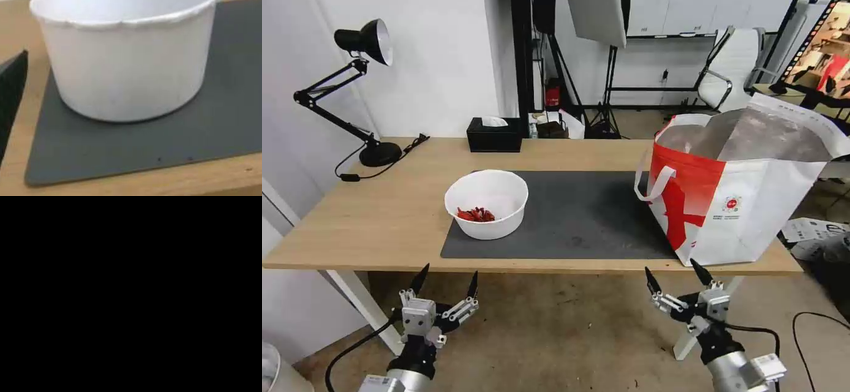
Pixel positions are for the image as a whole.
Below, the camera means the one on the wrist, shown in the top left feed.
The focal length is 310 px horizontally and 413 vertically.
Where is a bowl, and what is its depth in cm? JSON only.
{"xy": [128, 39], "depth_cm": 28.1}
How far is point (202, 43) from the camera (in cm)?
32.9
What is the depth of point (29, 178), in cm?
27.8
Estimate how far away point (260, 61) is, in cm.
41.4
